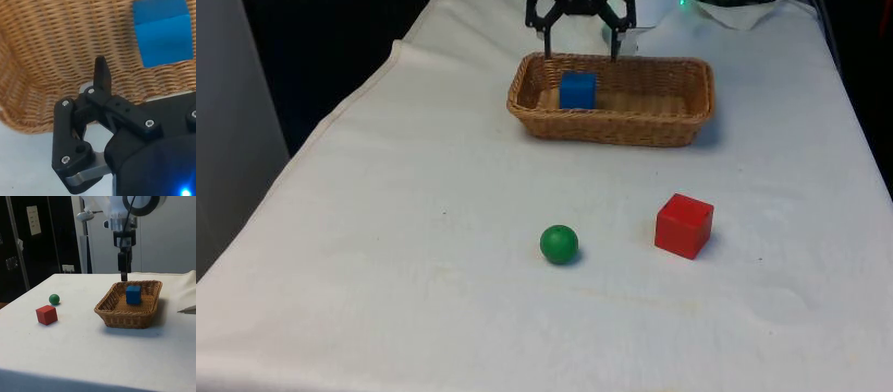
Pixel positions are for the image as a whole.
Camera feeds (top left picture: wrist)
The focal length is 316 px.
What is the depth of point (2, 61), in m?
0.351
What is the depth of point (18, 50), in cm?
36.2
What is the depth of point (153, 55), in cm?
30.5
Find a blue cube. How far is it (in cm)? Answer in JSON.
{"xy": [162, 28], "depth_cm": 28.6}
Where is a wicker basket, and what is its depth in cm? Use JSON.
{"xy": [27, 41], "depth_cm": 35.4}
